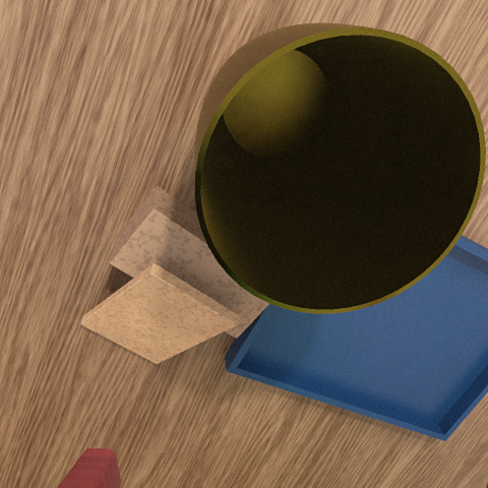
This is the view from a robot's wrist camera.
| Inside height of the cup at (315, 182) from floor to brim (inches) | 4.3 |
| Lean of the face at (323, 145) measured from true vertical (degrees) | 14 |
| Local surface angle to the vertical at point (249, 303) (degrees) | 90 |
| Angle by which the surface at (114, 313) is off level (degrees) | 31 |
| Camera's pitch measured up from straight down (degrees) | 27 |
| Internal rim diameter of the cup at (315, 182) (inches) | 3.0 |
